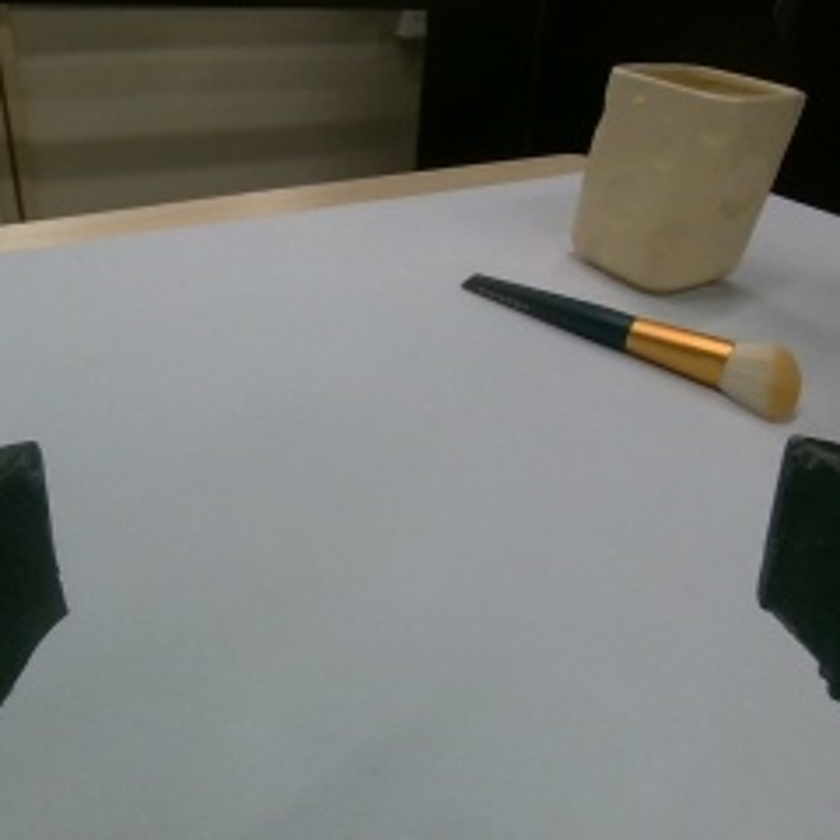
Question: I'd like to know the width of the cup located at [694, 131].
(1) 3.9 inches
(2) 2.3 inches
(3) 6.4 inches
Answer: 1

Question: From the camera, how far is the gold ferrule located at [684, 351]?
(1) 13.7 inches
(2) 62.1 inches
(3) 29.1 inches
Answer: 1

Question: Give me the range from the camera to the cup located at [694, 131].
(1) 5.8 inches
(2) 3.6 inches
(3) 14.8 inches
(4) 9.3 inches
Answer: 3

